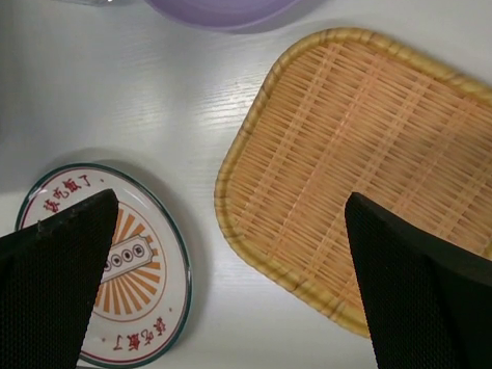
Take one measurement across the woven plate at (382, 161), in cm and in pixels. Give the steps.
Real size: about 19.7 cm
Edge pixels: (298, 297), (451, 67)
Size in pixels = sqrt((451 - 298)^2 + (297 - 67)^2) = 276 px
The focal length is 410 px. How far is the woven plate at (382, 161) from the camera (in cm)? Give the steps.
Depth = focal length * real size / size in pixels = 410 * 19.7 / 276 = 29.3 cm
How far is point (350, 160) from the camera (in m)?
0.305
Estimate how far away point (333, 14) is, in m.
0.302
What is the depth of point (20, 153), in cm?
41.7
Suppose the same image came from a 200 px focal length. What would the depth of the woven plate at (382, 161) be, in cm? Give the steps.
Depth = focal length * real size / size in pixels = 200 * 19.7 / 276 = 14.3 cm
